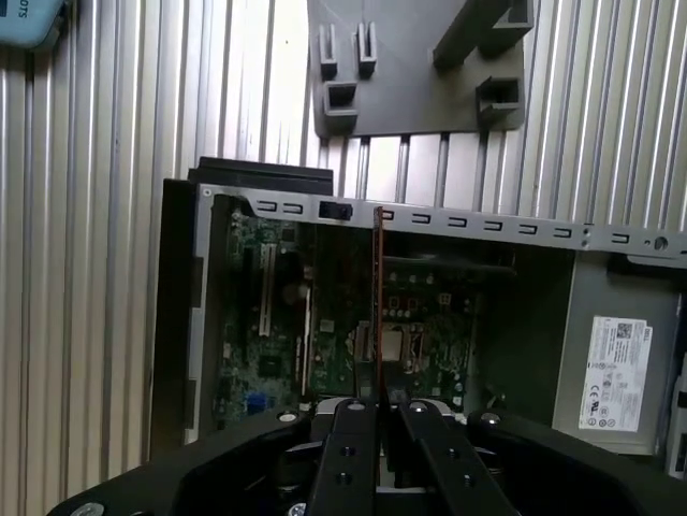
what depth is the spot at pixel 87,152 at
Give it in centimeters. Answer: 39.9 cm
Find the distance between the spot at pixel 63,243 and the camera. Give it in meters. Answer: 0.405 m
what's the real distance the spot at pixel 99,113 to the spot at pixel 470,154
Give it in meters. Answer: 0.357 m
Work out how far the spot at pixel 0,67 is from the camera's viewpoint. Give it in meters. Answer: 0.388 m
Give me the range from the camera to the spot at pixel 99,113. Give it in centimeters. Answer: 39.5 cm
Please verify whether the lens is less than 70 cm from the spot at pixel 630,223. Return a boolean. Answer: true
